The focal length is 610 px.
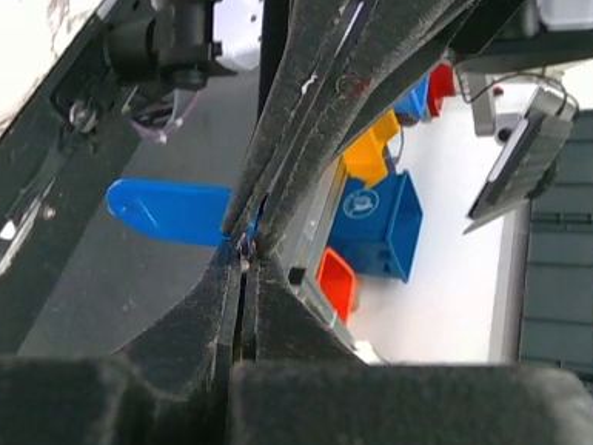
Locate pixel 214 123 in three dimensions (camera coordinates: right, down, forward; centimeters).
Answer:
(-10.6, -12.8, 77.1)

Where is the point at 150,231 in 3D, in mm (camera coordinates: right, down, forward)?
(-39, 2, 158)

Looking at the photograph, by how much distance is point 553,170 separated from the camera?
3.312 feet

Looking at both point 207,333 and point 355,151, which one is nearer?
point 207,333

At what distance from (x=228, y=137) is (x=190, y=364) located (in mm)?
742

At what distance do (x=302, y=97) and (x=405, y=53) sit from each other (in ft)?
0.068

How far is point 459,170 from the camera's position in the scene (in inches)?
113.35

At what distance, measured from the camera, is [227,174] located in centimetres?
80.2

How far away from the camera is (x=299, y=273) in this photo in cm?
95.3

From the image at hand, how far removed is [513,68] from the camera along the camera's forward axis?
1.484 feet

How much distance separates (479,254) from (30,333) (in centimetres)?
228.4

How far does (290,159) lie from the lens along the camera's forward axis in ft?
0.386

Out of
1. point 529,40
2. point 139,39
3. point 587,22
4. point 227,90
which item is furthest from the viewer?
point 227,90

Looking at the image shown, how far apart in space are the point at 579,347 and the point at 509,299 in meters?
0.315

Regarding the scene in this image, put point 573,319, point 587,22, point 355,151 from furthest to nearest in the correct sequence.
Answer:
point 573,319 > point 355,151 > point 587,22

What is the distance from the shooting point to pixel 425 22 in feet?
0.348

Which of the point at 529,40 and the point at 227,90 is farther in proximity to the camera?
the point at 227,90

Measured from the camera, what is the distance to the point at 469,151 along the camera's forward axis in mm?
2909

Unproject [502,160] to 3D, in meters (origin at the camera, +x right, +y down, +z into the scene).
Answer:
(0.239, -0.072, 0.703)

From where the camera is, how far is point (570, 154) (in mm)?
2661

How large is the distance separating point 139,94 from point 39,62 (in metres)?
0.125

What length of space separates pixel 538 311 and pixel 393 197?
0.700m

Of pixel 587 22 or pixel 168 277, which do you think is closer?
pixel 587 22
